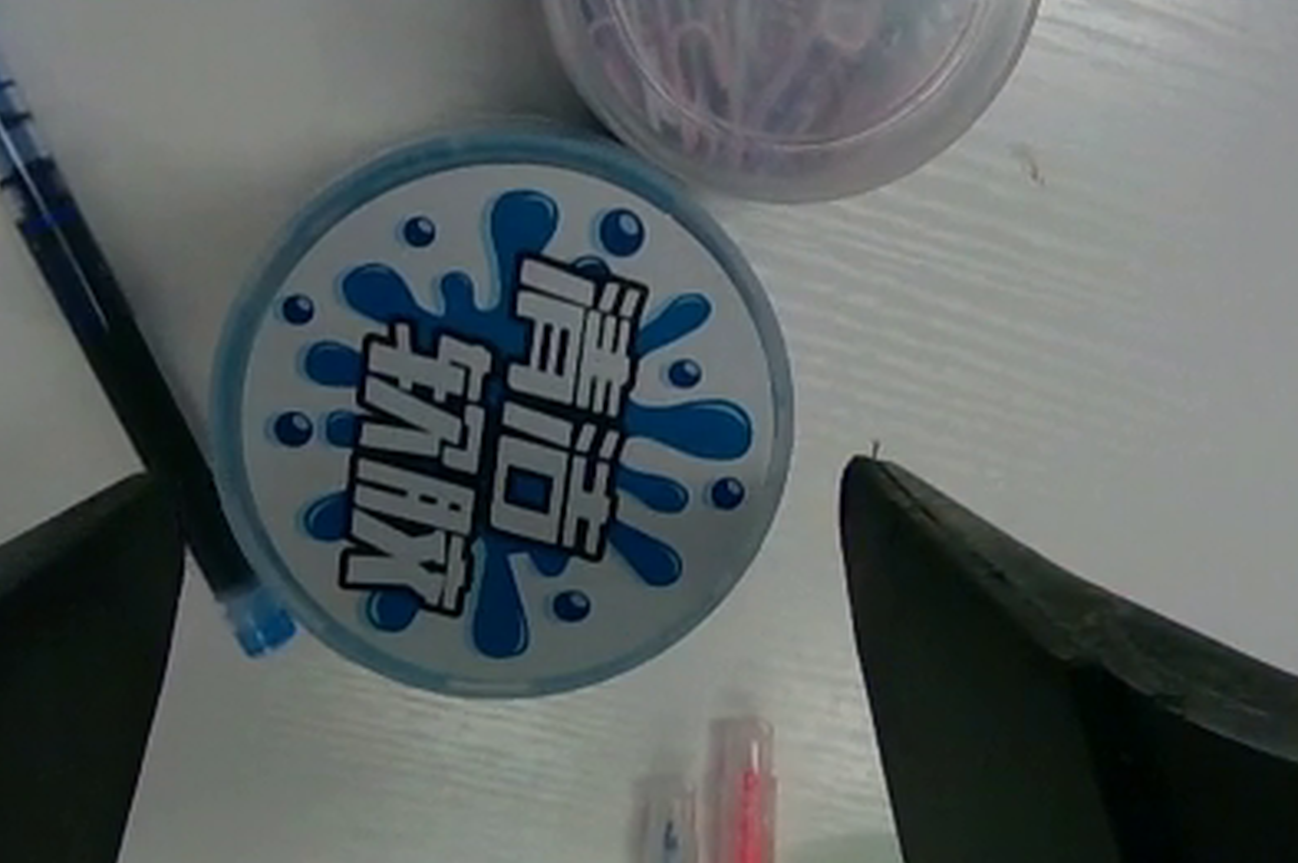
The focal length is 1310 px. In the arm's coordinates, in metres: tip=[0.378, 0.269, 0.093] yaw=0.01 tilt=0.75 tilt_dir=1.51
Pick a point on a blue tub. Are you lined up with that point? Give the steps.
Blue tub: at (502, 410)
Where the gripper would land if it went straight down: (510, 496)
Offset right in the picture ≈ -0.001 m
Offset up in the picture ≈ 0.012 m
Picture right, in the arm's axes = (cos(yaw), sin(yaw)) = (cos(0.01), sin(0.01)) = (1.000, 0.010)
Picture up, in the arm's axes = (-sin(yaw), cos(yaw)) = (-0.010, 1.000)
Move = offset right × picture right + offset up × picture up = -0.001 × (1.000, 0.010) + 0.012 × (-0.010, 1.000) = (-0.001, 0.012) m
Target = tip + move = (0.378, 0.269) + (-0.001, 0.012) = (0.377, 0.281) m
Distance to move = √((-0.001)² + 0.012²) = 0.012 m
Lined up (within 0.02 m)? 0.012 < 0.02, so yes
